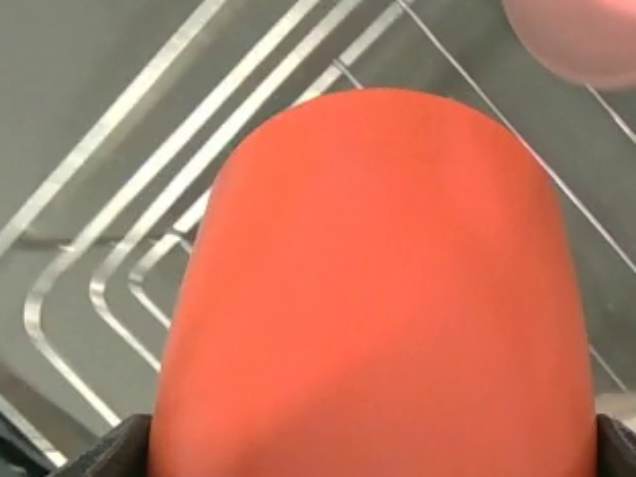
> What distance is there between the orange mug located at (372, 384) and the surface at (614, 345)? In mm, please.
232 millimeters
> What distance is there between the surface at (174, 259) and the surface at (133, 72)? In mm, please.
76 millimeters
> What distance is there between the surface at (208, 141) and the surface at (94, 367)? In mm, please.
115 millimeters
> What distance is there between the surface at (467, 72) and the surface at (506, 39)? In mm, please.
18 millimeters
> Looking at this photo, would you say the orange mug located at (372, 384) is nearer to the camera than the surface at (614, 345)? (Y/N)
Y
> Tell me the distance from the camera to the surface at (174, 259). In mm, please.
345 millimeters
